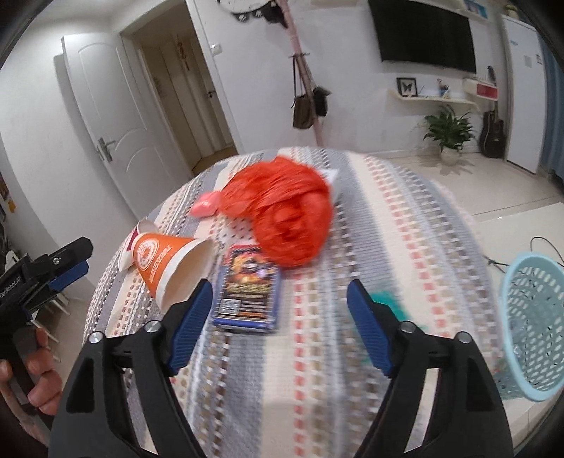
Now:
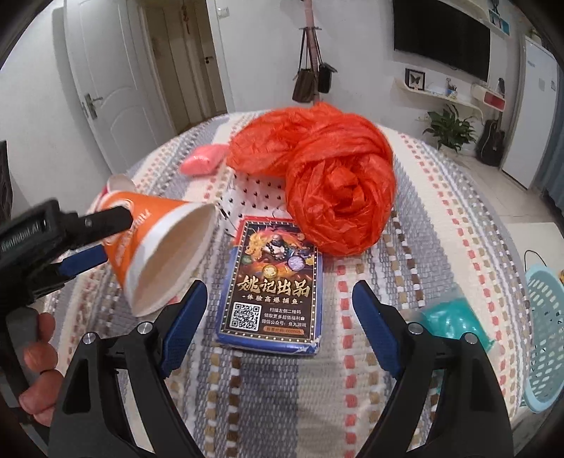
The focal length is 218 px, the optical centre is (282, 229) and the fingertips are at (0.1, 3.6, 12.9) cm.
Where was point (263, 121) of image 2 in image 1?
[240, 176]
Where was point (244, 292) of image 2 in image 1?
[229, 292]
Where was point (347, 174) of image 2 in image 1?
[288, 211]
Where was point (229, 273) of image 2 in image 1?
[220, 282]
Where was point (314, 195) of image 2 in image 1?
[267, 228]
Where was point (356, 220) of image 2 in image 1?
[298, 241]
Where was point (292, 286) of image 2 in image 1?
[258, 287]
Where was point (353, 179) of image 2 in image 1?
[293, 214]
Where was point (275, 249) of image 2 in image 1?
[250, 265]
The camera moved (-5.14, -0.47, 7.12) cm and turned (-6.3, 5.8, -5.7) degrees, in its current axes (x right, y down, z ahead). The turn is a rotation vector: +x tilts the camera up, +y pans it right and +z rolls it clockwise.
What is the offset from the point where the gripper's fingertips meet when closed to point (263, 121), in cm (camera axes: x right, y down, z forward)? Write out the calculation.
In image 1: (240, 176)
Lens distortion: small
Corrected for the turn = (240, 176) rotated by (6.3, -5.8, 5.7) degrees = (222, 143)
Shift in x = 222 - 263 = -41 px
Pixels from centre = 222 - 282 = -60 px
Depth = (focal length × move right - pixels from centre × move ahead) / shift = (218 × (-5.14) - (-60) × 7.12) / (-41) = (-1120.52 - (-427.2)) / (-41) = -693.32 / (-41) = 16.9 cm
Right of the camera ≈ -1.5 cm
Down from the camera ≈ -9.2 cm
Offset = (right, down, depth) - fingertips = (-1.5, -9.2, 16.9) - (0.1, 3.6, 12.9) = (-1.6, -12.8, 4.0) cm
Between the fingers? no
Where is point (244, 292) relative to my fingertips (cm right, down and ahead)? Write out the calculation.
In image 1: (229, 292)
Lens distortion: small
Corrected for the turn = (229, 292) rotated by (6.3, -5.8, 5.7) degrees = (202, 262)
Shift in x = 202 - 244 = -42 px
Pixels from centre = 202 - 282 = -80 px
Depth = (focal length × move right - pixels from centre × move ahead) / shift = (218 × (-5.14) - (-80) × 7.12) / (-42) = (-1120.52 - (-569.6)) / (-42) = -550.92 / (-42) = 13.1 cm
Right of the camera = (x - centre x) × depth / focal length = (244 - 282) × 13.1 / 218 = -2.3 cm
Down from the camera = (y - centre y) × depth / focal length = (292 - 229) × 13.1 / 218 = 3.8 cm
Offset = (right, down, depth) - fingertips = (-2.3, 3.8, 13.1) - (0.1, 3.6, 12.9) = (-2.4, 0.2, 0.2) cm
Between the fingers? maybe
